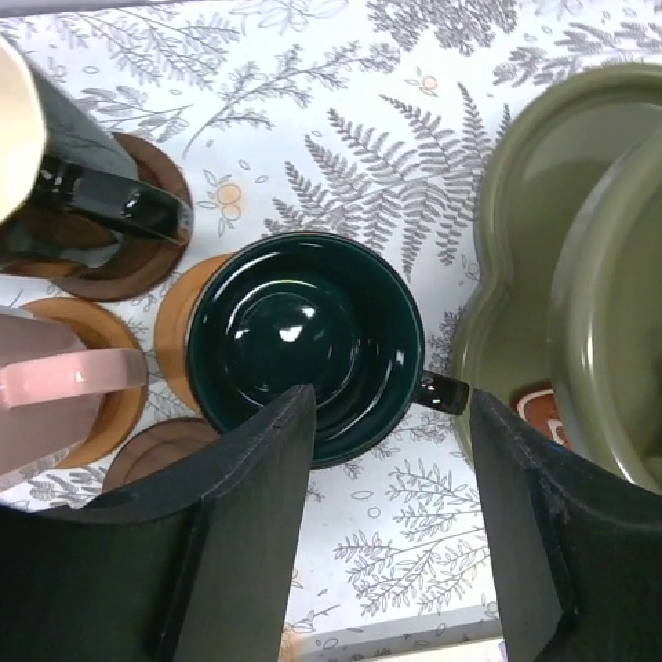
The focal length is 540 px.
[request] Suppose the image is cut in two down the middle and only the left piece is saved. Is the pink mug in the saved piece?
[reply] yes
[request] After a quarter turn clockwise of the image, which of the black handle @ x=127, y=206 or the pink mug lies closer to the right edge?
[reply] the black handle
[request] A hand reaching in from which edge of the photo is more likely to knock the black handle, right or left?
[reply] left
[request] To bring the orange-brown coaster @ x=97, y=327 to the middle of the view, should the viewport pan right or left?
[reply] left
